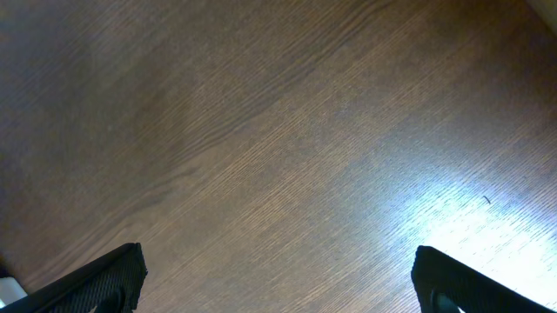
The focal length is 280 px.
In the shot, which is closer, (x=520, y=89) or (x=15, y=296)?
(x=520, y=89)

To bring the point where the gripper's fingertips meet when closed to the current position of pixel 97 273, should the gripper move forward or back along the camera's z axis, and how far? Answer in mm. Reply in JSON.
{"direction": "back", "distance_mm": 23}

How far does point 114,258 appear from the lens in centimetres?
7.9

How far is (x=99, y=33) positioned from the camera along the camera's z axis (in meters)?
0.311

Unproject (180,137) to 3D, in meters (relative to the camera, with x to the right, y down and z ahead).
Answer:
(-0.104, -0.019, 0.308)

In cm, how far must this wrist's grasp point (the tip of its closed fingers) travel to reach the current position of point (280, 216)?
21.2

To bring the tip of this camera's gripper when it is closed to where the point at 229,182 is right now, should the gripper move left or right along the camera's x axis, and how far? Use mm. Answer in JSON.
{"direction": "left", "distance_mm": 50}

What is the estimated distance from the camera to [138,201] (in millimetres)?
313

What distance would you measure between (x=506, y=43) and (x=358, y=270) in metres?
0.281

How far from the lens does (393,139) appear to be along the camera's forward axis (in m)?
0.295

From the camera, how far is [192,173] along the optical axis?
0.309 m

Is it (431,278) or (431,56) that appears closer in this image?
(431,278)

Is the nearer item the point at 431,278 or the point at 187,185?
the point at 431,278

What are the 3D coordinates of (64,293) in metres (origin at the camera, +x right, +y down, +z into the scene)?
(-0.047, 0.031, 0.062)

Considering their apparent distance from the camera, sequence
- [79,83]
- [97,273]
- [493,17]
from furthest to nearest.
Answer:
1. [79,83]
2. [493,17]
3. [97,273]

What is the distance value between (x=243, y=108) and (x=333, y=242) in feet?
0.568

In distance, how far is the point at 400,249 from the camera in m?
0.297

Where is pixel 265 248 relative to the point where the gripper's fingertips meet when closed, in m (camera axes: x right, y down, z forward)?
(-0.012, 0.066, 0.211)

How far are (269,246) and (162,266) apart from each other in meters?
0.122

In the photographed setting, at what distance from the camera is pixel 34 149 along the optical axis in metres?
0.319

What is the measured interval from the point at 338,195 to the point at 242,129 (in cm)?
12.5

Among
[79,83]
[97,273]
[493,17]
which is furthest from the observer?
[79,83]

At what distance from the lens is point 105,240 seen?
316mm

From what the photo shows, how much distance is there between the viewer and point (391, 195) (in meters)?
0.297

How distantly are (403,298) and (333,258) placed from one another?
0.085m

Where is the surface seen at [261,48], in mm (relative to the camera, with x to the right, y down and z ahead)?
(-15, -114, 301)

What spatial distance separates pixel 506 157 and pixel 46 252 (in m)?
0.513
